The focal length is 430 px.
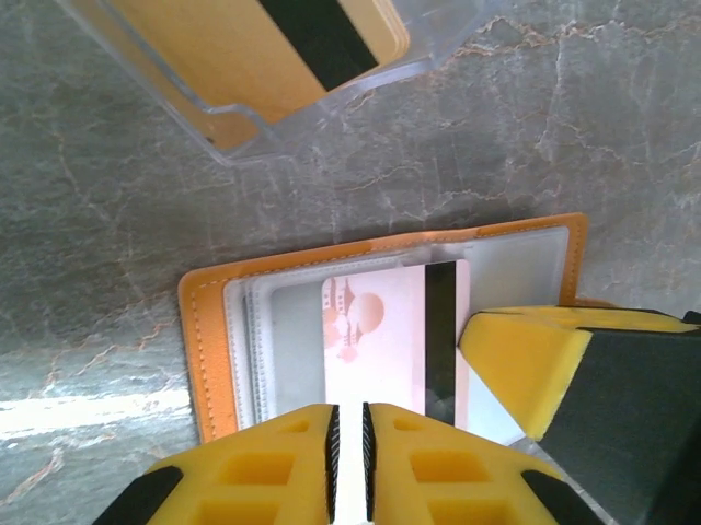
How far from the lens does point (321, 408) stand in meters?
0.085

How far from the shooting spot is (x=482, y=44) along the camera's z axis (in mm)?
142

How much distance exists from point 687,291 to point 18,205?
0.353m

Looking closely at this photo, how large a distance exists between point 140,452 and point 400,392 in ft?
0.264

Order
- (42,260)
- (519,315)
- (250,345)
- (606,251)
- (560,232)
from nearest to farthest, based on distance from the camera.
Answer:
(42,260), (250,345), (519,315), (560,232), (606,251)

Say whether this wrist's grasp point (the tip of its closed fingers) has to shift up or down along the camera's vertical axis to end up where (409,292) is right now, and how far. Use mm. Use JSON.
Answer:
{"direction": "up", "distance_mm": 25}

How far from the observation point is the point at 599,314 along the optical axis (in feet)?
0.469

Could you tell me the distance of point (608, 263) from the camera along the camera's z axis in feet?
0.721

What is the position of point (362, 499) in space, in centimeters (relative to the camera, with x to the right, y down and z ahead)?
(0.6, 8.1, 14.8)

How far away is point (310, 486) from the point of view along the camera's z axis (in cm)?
5.9

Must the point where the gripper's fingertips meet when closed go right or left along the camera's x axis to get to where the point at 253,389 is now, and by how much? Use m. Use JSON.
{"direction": "left", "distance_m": 0.027}

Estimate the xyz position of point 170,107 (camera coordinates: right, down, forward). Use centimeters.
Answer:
(-4.1, -3.6, 10.0)

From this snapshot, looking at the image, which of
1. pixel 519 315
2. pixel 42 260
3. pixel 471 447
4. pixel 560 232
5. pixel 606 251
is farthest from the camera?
pixel 606 251

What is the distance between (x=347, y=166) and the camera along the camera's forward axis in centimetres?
12.8

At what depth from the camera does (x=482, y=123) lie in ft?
0.496

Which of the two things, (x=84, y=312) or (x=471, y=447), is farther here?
(x=84, y=312)

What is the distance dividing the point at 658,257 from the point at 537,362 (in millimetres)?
181

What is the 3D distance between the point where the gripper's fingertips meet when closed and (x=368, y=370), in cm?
4.4

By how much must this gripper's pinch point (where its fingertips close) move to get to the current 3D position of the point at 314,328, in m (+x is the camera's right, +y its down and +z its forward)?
(-0.010, -0.016, 0.032)

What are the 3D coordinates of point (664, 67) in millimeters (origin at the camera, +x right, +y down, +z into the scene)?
(150, -93, 201)

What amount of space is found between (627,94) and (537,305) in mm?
111

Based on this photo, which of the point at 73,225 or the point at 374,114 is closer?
the point at 73,225

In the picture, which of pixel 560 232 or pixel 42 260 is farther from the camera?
pixel 560 232

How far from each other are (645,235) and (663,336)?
15.2 cm

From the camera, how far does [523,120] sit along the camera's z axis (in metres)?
0.161

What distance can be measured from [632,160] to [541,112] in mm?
77

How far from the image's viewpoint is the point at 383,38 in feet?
0.232
